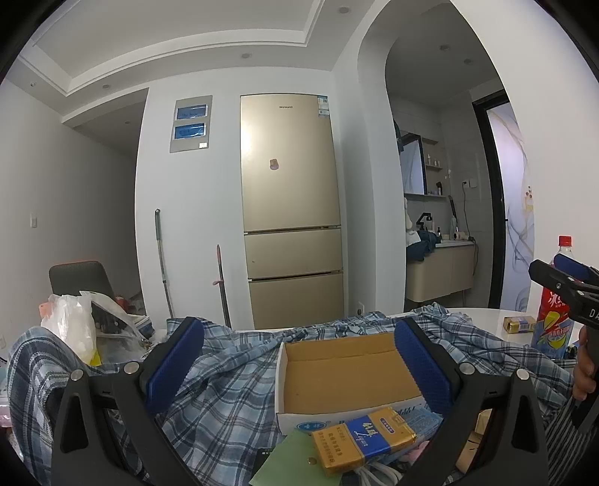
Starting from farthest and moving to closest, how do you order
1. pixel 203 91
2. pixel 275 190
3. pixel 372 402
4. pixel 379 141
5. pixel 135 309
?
pixel 135 309, pixel 203 91, pixel 379 141, pixel 275 190, pixel 372 402

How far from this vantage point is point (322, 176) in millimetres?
1199

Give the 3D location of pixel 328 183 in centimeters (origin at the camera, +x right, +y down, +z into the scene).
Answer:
(15.9, -37.4, 120.9)

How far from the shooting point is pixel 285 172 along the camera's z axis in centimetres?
116.2

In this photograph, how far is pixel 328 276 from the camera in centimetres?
125.1

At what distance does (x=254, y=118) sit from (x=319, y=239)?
2.526ft

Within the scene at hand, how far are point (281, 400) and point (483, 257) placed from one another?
219.2 cm

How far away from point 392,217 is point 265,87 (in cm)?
148.0

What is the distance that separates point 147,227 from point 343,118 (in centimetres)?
177.2

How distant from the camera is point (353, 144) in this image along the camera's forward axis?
151.1cm

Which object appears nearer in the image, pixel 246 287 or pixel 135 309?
pixel 246 287

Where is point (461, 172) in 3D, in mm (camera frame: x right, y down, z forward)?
(1598, -790, 1761)

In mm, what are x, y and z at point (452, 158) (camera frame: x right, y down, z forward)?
(1573, -970, 1841)

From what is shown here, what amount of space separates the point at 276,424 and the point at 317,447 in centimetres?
8.7

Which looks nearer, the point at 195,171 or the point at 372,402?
the point at 372,402

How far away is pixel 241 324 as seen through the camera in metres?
1.676

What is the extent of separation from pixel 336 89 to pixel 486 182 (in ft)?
5.161

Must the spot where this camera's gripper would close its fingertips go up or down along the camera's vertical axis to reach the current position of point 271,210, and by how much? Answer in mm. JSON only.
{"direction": "up", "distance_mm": 250}

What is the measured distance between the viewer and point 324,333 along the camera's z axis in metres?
0.457

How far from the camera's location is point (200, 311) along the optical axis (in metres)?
1.617

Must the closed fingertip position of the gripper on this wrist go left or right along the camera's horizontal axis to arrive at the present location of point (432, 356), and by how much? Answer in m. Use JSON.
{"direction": "right", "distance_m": 0.051}

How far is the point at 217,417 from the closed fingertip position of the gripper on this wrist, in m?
0.225

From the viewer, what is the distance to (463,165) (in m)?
1.714

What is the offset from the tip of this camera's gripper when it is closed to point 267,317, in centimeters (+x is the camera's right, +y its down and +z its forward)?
(-17.3, 32.0, 108.1)

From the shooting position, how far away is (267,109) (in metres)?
1.107

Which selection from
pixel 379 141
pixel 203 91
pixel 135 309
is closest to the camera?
pixel 379 141

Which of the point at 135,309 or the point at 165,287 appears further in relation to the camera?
the point at 135,309
